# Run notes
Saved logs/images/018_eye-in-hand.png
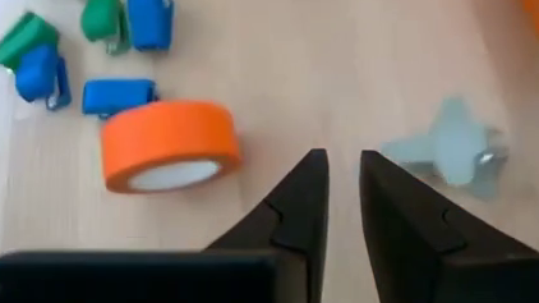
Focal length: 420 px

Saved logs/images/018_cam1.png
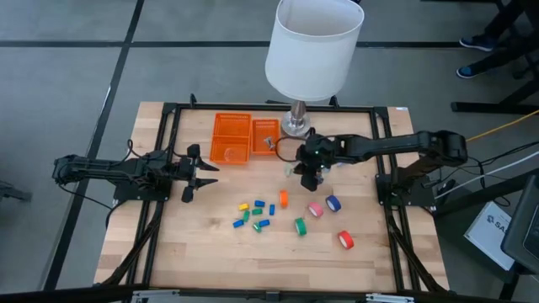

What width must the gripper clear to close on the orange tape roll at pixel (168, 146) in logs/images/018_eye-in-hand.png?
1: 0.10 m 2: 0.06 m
2
